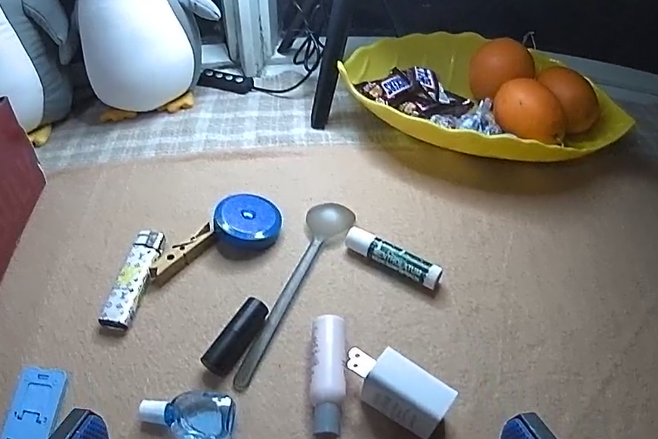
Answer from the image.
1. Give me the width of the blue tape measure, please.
~4.9 cm
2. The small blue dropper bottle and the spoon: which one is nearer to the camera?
the small blue dropper bottle
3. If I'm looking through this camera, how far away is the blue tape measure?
~33.0 cm
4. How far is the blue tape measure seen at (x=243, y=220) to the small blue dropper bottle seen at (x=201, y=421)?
~14.6 cm
